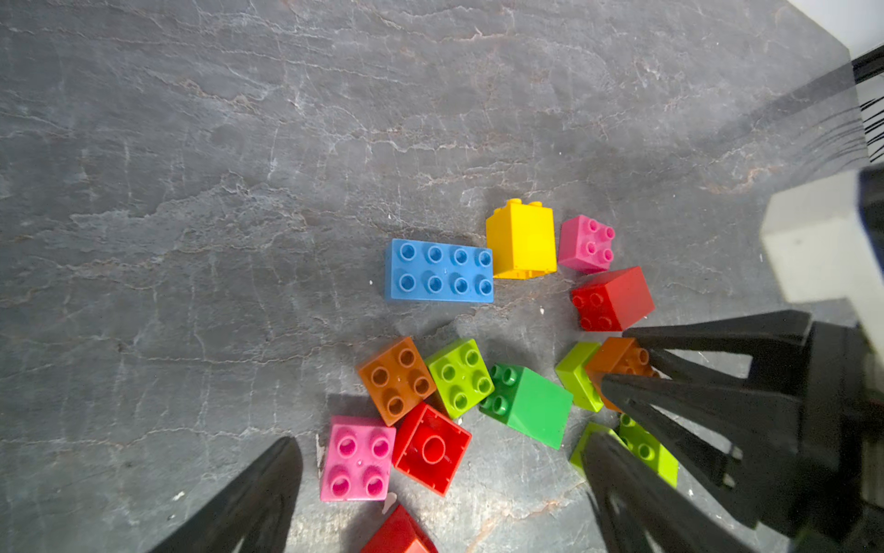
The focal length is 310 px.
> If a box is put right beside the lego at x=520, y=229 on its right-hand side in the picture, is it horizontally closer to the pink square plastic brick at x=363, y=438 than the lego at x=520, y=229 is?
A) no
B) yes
A)
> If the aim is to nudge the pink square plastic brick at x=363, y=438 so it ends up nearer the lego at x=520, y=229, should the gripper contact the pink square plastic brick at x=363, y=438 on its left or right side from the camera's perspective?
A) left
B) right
A)
